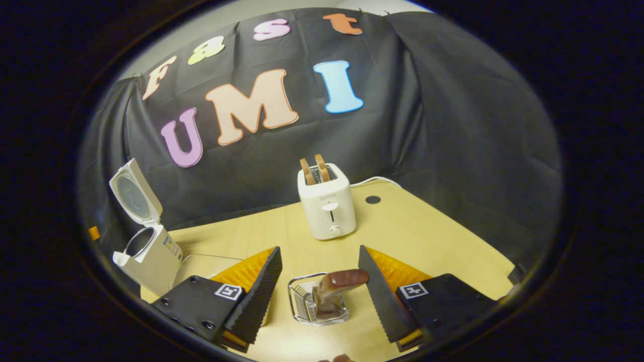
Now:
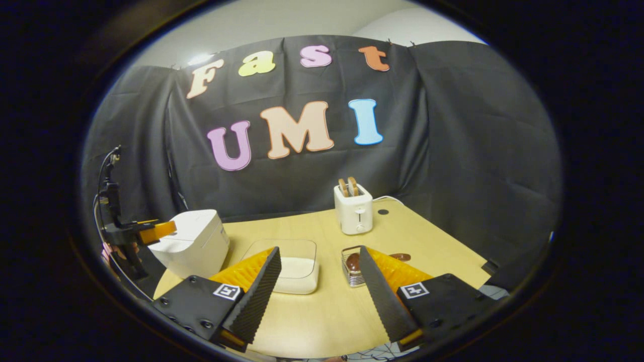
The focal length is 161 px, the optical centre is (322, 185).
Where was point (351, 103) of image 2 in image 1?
[317, 67]
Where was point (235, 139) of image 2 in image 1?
[184, 130]
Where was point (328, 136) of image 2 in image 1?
[289, 107]
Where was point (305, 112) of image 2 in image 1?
[257, 84]
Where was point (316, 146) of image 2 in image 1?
[276, 122]
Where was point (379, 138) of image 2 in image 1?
[358, 102]
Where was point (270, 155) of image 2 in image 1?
[221, 141]
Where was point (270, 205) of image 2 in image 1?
[234, 202]
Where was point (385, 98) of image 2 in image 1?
[361, 60]
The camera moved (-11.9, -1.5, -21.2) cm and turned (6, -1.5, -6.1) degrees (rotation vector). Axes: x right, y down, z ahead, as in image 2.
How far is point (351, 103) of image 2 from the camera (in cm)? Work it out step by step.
In image 1: (317, 67)
Lens distortion: too large to triangulate
Estimated depth ~ 81.1 cm
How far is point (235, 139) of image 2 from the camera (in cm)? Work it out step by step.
In image 1: (184, 130)
Lens distortion: too large to triangulate
Estimated depth ~ 77.3 cm
